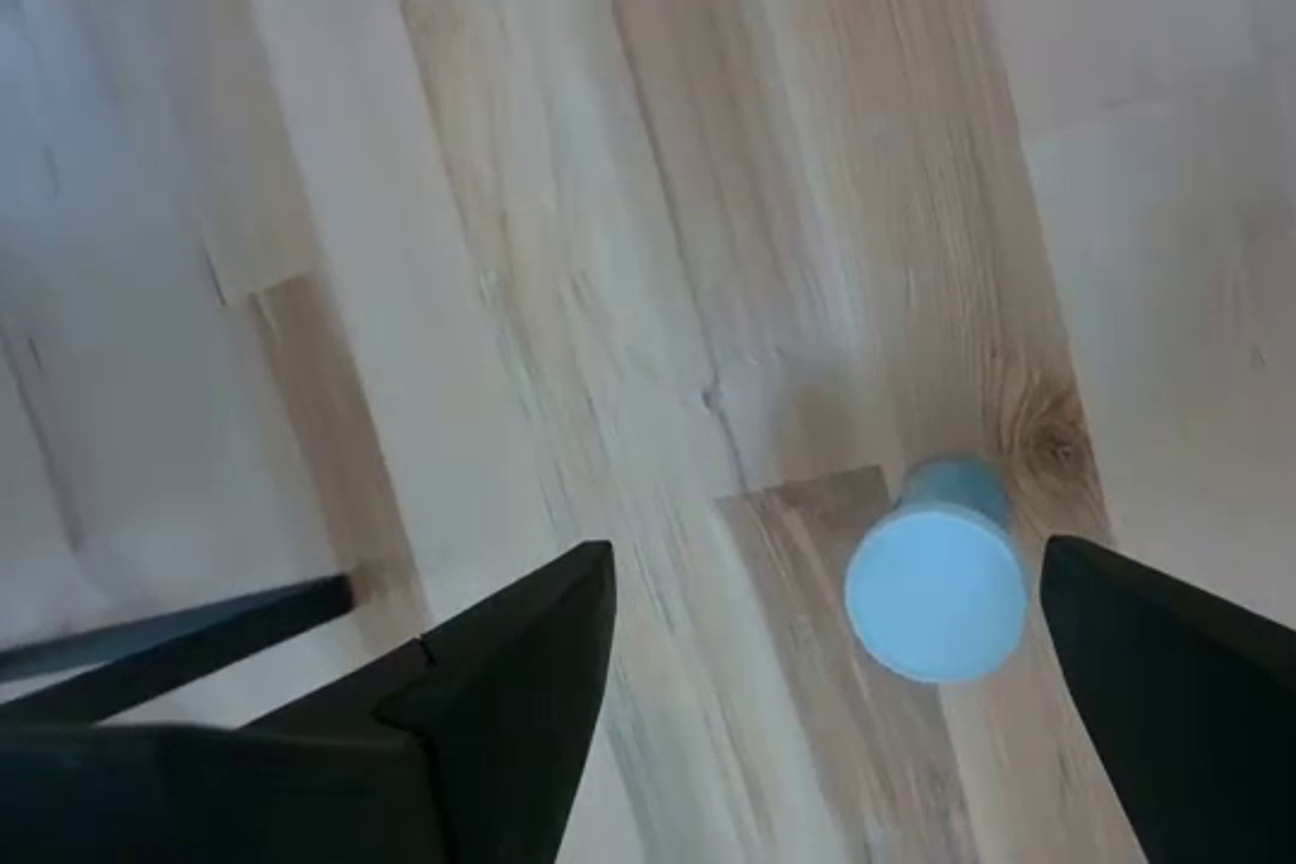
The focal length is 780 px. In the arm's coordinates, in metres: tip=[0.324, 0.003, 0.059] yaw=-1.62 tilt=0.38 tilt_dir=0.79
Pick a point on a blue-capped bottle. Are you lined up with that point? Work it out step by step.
Blue-capped bottle: at (939, 591)
Spot straight below the gripper: (837, 564)
Offset right in the image ~ 0.015 m
Offset up in the image ~ -0.003 m
Image right, in the arm's axes = (cos(yaw), sin(yaw)) = (cos(-1.62), sin(-1.62)) = (-0.049, -0.999)
Image up, in the arm's axes = (-sin(yaw), cos(yaw)) = (0.999, -0.049)
Move = offset right * image right + offset up * image up = 0.015 * (-0.049, -0.999) + (-0.003) * (0.999, -0.049) = (-0.004, -0.015) m
New position = tip + move = (0.324, 0.003) + (-0.004, -0.015) = (0.320, -0.012) m
Length of the move = sqrt((-0.004)**2 + (-0.015)**2) = 0.016 m
Lined up (within 0.02 m)? 0.016 < 0.02, so yes
